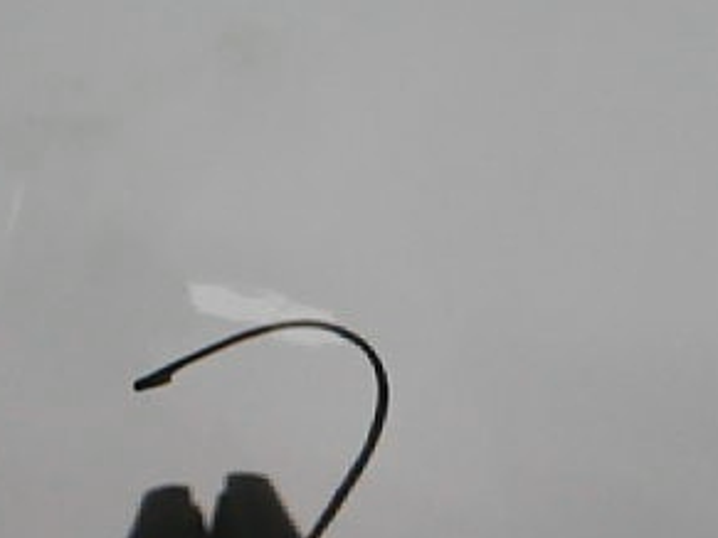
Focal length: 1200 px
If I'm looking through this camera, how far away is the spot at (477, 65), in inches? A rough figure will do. Around 12 in.
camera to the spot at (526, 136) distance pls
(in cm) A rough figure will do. Looks like 28 cm.
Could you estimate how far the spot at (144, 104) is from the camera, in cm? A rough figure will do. I'd say 34 cm.
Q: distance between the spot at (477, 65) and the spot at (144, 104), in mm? Around 99 mm, point to point.
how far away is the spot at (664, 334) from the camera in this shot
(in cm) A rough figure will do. Approximately 26 cm.
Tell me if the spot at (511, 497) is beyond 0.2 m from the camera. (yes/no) Yes
